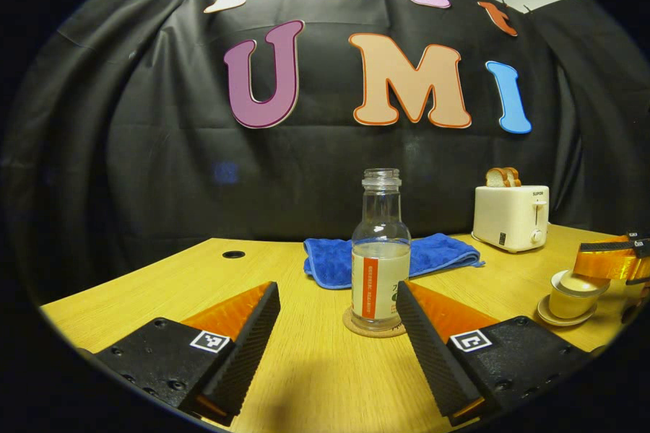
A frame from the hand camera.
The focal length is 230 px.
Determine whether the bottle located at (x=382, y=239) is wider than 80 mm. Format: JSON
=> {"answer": false}
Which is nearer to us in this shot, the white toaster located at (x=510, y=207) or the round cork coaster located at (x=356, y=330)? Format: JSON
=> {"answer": "round cork coaster"}
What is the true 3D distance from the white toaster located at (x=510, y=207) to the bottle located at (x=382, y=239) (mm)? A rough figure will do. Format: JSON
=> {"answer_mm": 388}
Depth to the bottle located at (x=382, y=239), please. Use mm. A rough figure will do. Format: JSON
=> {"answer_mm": 191}
